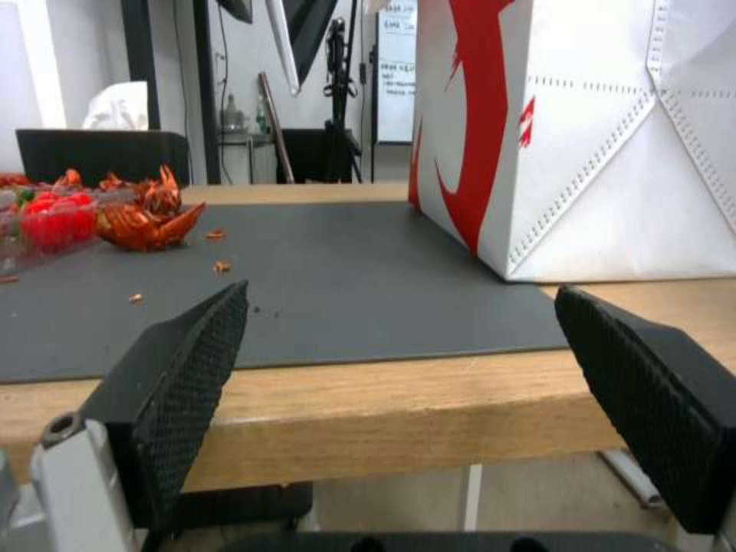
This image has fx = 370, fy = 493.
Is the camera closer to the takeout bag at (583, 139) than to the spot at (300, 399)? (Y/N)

N

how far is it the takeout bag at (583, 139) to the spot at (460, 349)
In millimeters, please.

Somewhere around 130 mm.

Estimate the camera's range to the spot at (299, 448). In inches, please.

Its depth is about 5.0 in.

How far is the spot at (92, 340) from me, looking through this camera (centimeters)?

It's about 17.7 cm away.

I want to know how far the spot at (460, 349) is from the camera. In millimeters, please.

Approximately 161 mm.

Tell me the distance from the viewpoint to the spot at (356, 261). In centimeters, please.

It's 27.4 cm away.

